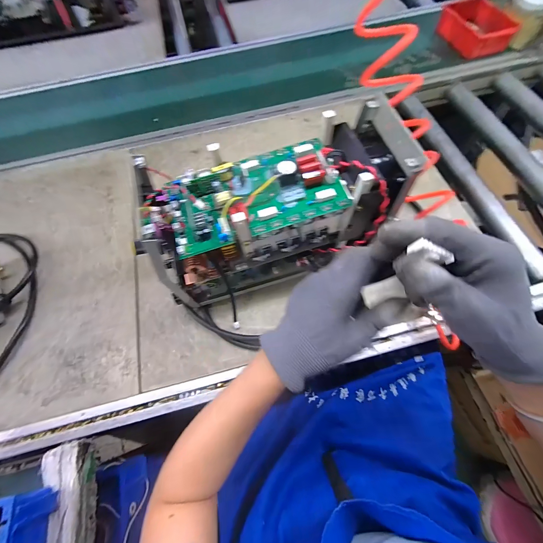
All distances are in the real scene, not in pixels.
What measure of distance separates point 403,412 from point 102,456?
515 mm

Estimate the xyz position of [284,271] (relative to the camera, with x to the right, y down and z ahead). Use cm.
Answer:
(2.5, -0.1, 47.2)

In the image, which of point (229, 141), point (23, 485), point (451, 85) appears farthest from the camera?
point (451, 85)

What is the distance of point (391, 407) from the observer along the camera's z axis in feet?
1.539

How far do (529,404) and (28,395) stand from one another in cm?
69.4

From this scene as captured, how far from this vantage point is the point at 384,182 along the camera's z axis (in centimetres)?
28.5

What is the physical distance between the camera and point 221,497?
1.464ft

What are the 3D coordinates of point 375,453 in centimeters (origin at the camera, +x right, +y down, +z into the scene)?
(17.5, 30.8, 43.3)

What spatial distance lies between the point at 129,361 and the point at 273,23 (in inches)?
50.73

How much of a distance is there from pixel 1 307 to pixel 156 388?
333mm

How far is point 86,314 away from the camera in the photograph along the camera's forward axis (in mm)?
491

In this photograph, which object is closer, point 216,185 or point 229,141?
point 216,185

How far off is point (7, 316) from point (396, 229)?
2.218 ft

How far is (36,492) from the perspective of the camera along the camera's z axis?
0.343 metres

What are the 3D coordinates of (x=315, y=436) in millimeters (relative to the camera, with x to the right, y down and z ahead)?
(78, 288, 449)

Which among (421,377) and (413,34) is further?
(421,377)

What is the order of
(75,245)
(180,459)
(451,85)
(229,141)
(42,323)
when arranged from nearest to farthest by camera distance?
(180,459) < (42,323) < (75,245) < (229,141) < (451,85)

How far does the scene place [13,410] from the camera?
0.435 m

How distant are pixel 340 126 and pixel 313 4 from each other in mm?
999

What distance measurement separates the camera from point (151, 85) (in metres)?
0.895

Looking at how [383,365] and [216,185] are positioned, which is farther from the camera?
[383,365]

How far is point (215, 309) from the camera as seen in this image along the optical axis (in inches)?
18.83

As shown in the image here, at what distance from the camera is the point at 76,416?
42.5 centimetres
